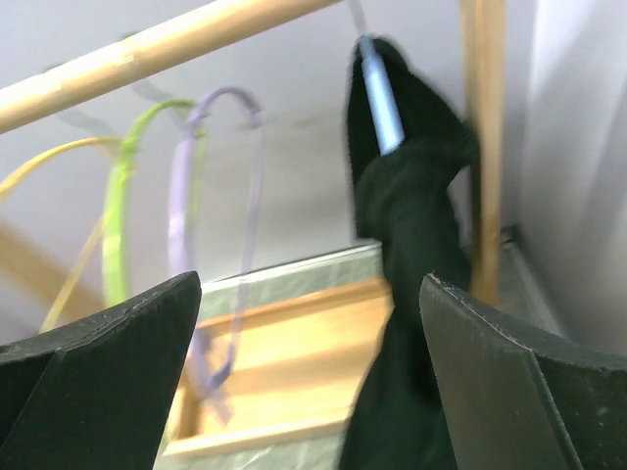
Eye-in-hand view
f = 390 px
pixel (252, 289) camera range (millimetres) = 849
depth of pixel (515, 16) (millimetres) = 475
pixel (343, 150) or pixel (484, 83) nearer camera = pixel (484, 83)
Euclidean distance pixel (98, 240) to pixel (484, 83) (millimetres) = 752
